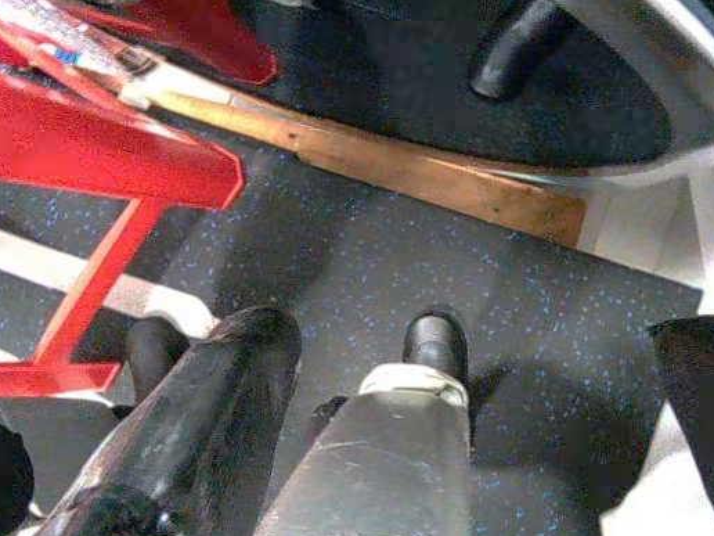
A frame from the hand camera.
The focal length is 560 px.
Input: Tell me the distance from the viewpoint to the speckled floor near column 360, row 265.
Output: 0.642 m.
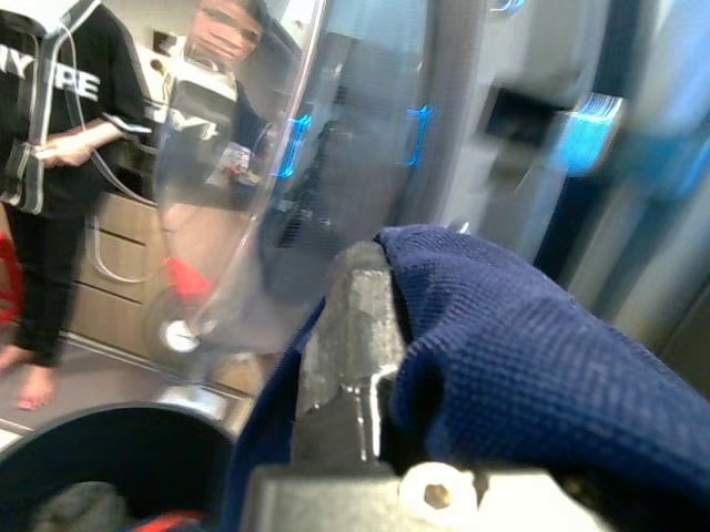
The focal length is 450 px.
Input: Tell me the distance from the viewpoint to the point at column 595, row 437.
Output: 0.057 m.
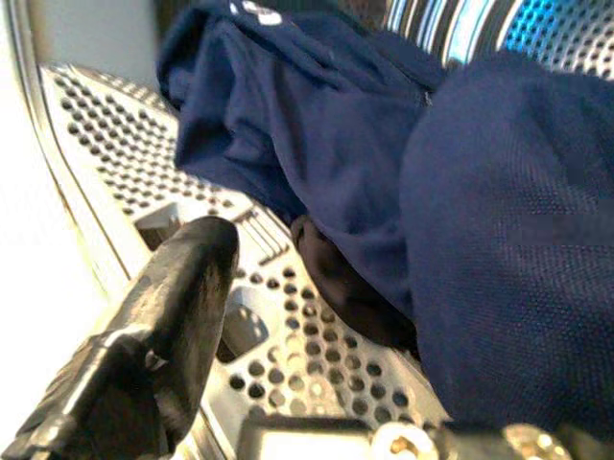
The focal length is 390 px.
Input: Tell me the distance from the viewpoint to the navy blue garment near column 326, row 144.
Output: 0.152 m.
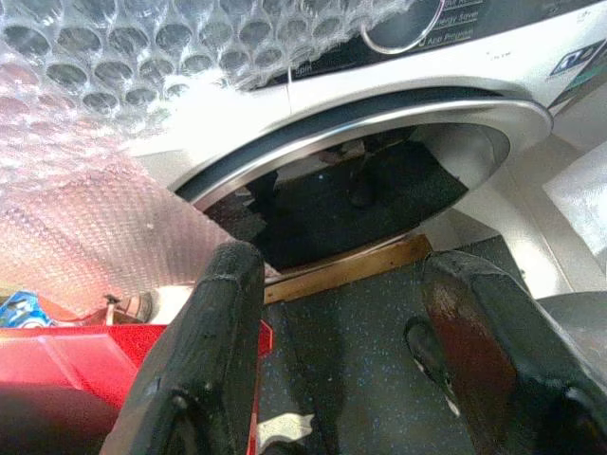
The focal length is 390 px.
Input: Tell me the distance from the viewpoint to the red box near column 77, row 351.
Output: 0.276 m.
